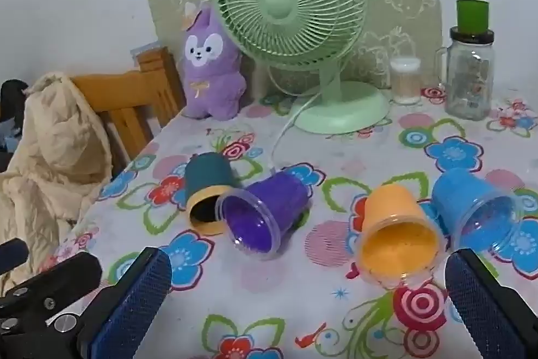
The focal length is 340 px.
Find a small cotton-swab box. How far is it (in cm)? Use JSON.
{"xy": [406, 80], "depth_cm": 55.2}
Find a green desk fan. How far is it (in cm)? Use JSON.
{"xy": [294, 18], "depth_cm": 39.5}
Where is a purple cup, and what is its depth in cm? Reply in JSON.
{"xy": [265, 211], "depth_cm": 30.1}
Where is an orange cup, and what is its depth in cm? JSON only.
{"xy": [397, 233], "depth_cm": 29.6}
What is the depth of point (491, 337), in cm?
7.3
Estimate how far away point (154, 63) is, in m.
0.651
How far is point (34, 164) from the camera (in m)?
0.631
